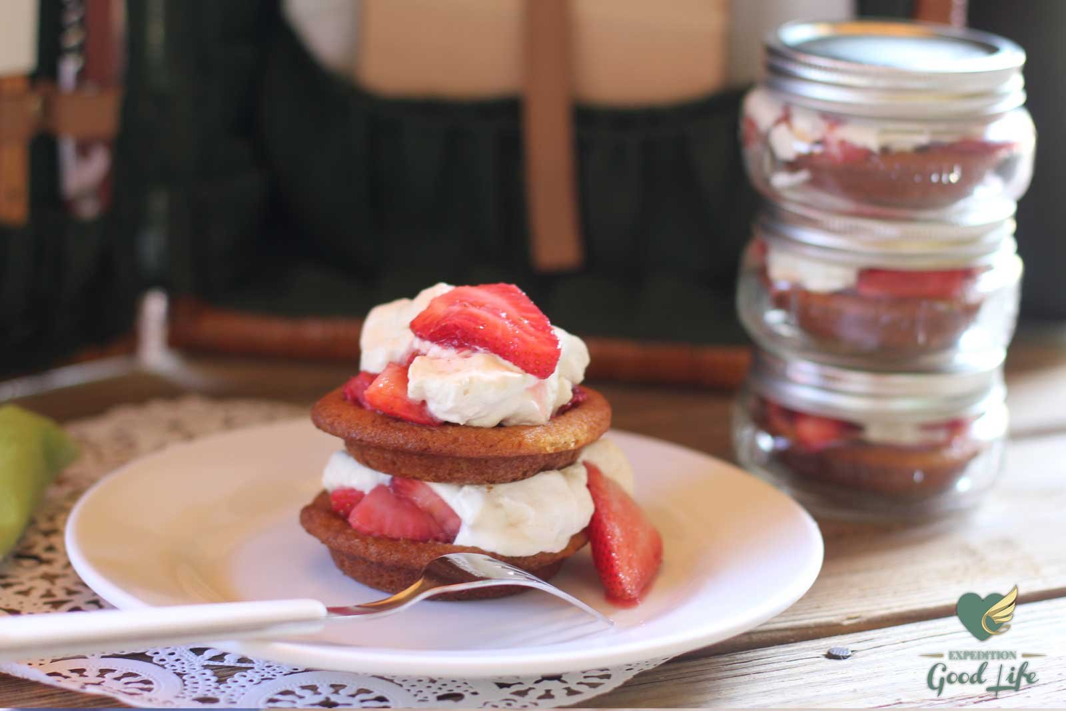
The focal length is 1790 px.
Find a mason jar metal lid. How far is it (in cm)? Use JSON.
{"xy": [895, 67], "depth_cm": 57.5}
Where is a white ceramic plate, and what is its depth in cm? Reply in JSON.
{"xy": [269, 554], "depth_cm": 55.3}
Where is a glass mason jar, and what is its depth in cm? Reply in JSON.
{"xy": [888, 117], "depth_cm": 57.8}
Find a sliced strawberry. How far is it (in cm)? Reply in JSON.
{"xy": [492, 325], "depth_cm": 51.2}
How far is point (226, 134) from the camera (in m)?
0.783
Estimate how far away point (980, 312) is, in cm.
60.3
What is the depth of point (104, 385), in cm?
72.2
